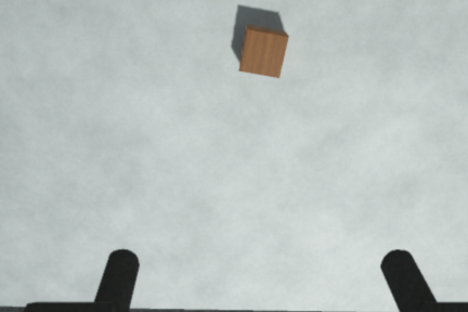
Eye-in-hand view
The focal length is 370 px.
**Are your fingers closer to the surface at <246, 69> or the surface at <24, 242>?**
The surface at <246, 69>

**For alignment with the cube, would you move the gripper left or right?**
Right

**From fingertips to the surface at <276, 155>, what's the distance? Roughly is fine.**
0.29 meters

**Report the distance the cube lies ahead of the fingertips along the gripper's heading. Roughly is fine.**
0.24 meters

